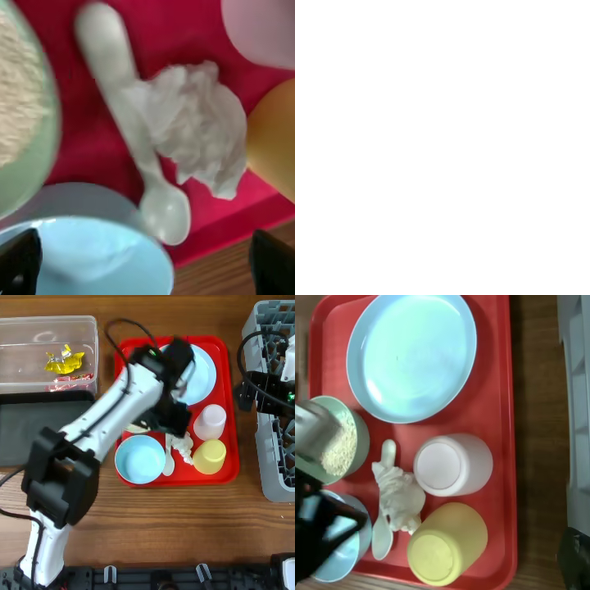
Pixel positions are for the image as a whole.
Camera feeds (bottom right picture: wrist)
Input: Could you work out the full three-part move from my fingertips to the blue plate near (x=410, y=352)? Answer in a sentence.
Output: I'd say 2.9 cm left, 3.2 cm up and 30.2 cm forward.
